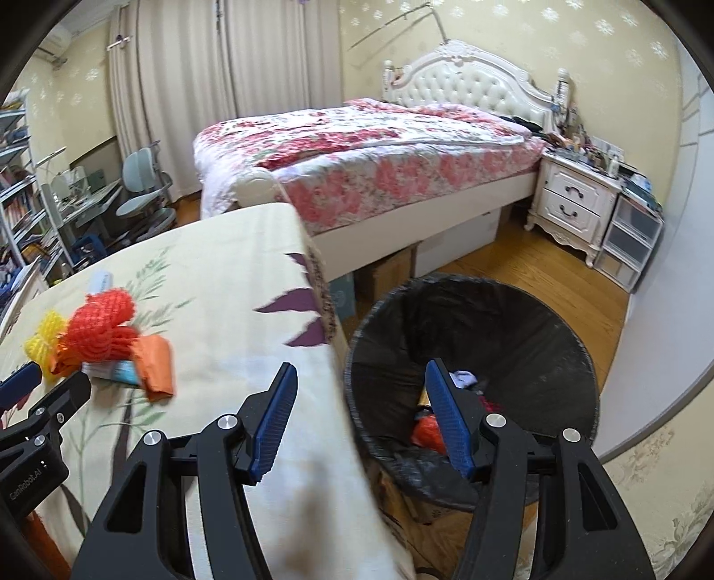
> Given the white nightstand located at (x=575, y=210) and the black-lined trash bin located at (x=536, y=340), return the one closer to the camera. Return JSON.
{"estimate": "black-lined trash bin"}
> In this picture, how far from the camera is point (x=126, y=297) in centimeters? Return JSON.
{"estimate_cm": 17.1}
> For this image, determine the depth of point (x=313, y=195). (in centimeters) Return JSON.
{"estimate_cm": 63.3}
